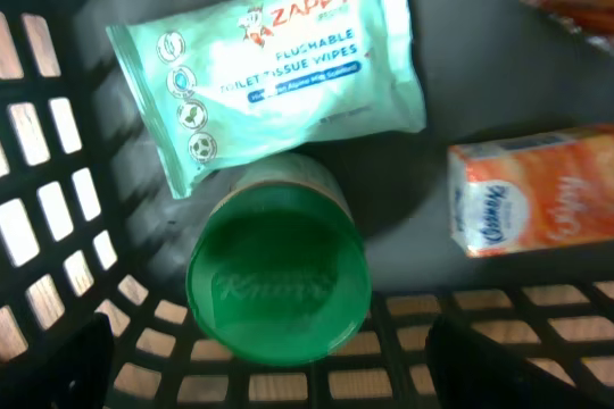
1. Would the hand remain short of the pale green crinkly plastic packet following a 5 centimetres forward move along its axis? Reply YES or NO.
YES
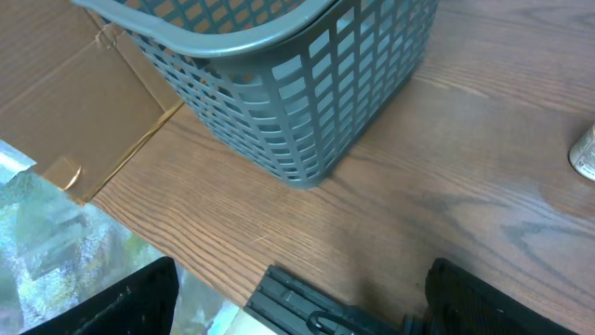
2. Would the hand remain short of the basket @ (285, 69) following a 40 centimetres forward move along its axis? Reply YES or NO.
NO
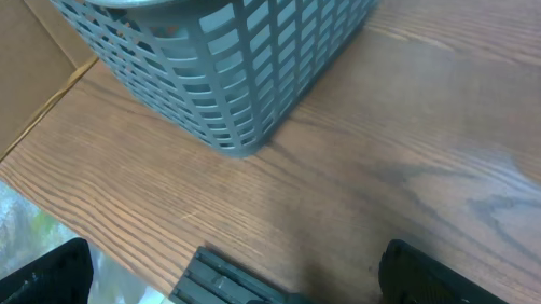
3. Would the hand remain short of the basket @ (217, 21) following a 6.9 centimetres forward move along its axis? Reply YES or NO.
YES
